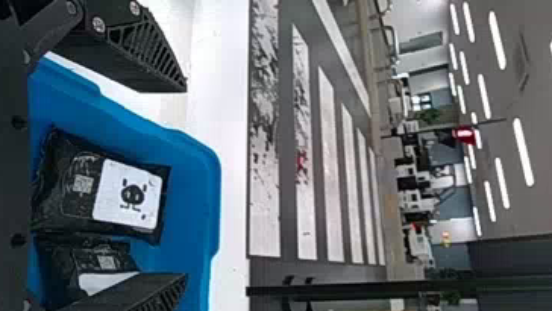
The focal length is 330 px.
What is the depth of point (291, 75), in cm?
296.2
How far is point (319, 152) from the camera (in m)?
3.39
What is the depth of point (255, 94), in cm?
226.8
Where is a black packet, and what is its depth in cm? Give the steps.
Location: (97, 193)
Opposite edges: (94, 233), (105, 151)
Size in pixels = √((105 − 94)² + (233 − 151)²) = 83 px
Actual size ≈ 7.3 cm
Depth = focal length × actual size / size in pixels = 330 × 7.3 / 83 = 29.0 cm
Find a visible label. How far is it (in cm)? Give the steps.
Location: (126, 201)
Opposite edges: (99, 189), (160, 201)
Size in pixels = √((160 − 99)² + (201 − 189)²) = 62 px
Actual size ≈ 6.2 cm
Depth = focal length × actual size / size in pixels = 330 × 6.2 / 62 = 33.0 cm
